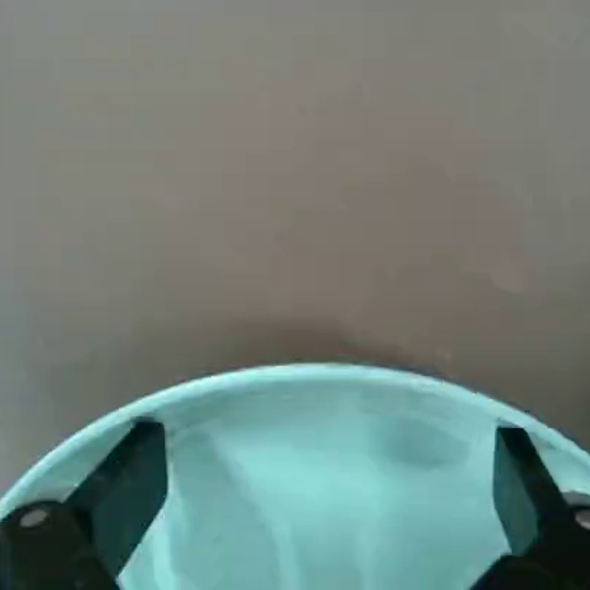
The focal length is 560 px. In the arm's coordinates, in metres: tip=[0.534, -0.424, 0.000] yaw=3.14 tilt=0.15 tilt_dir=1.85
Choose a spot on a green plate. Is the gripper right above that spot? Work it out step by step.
Green plate: pixel (333, 489)
Spot straight below the gripper: (334, 432)
Error right in the image: about -0.001 m
Error up in the image: about -0.015 m
Image right, in the arm's axes = (cos(yaw), sin(yaw)) = (cos(3.14), sin(3.14)) = (-1.000, 0.002)
Image up, in the arm's axes = (-sin(yaw), cos(yaw)) = (-0.002, -1.000)
Move = error right * image right + error up * image up = -0.001 * (-1.000, 0.002) + (-0.015) * (-0.002, -1.000) = (0.001, 0.015) m
Target = tip + move = (0.534, -0.424) + (0.001, 0.015) = (0.535, -0.409) m
Length of the move = sqrt(0.001^2 + 0.015^2) = 0.015 m
Lined up (within 0.02 m)? 0.015 < 0.02, so yes
